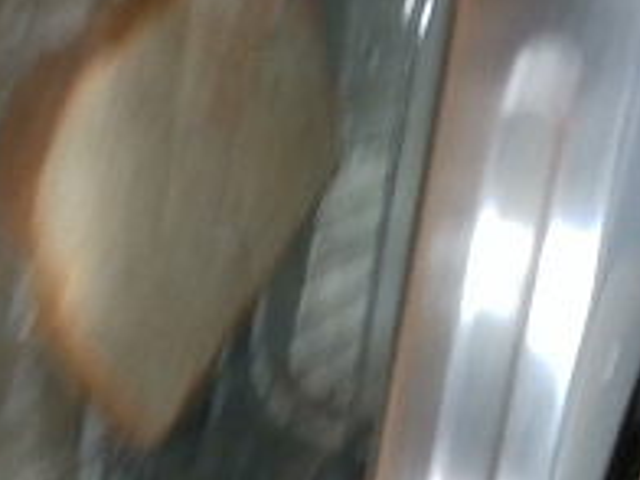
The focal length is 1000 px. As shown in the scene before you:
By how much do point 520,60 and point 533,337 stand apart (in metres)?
0.03

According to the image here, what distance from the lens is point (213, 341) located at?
0.860ft

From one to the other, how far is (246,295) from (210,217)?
0.03m

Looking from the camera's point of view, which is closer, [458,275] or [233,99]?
[458,275]

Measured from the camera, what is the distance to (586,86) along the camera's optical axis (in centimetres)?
10.7

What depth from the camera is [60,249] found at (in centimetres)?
20.0

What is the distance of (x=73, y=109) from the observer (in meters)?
0.19

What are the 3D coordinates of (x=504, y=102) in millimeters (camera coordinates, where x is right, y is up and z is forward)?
(20, 15, 108)

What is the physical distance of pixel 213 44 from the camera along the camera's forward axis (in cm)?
22.5

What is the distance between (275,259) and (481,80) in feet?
0.58

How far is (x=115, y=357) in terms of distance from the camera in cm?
22.7

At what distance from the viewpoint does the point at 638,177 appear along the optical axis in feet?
0.57

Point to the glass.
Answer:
(164, 164)

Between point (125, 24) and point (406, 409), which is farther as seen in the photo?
point (125, 24)

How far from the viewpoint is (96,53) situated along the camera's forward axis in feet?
0.64

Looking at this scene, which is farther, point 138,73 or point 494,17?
point 138,73

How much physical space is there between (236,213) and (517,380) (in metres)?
0.15

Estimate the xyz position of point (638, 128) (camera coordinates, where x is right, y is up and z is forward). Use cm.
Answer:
(5.2, 1.8, 16.3)
